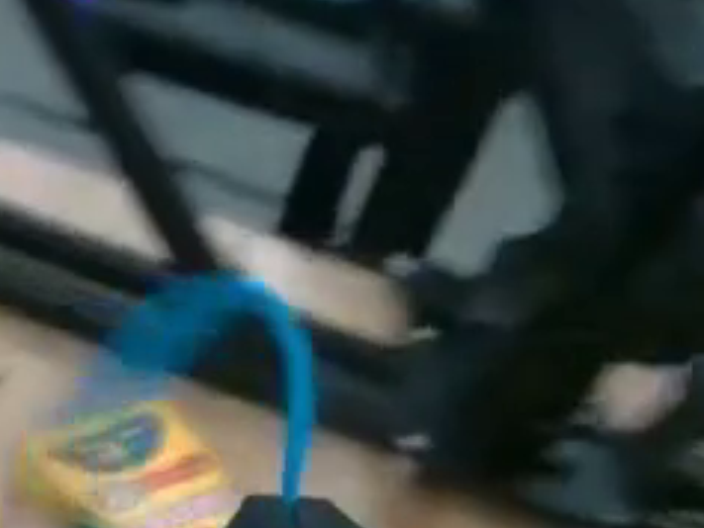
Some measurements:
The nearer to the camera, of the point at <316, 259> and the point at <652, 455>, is the point at <652, 455>.
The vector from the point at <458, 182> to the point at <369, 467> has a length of 41.7 cm.
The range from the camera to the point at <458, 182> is 86.1 cm.
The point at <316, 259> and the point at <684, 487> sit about 38.8 cm from each other.
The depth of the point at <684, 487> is 29.7 cm.
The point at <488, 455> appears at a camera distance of 49.9 cm.
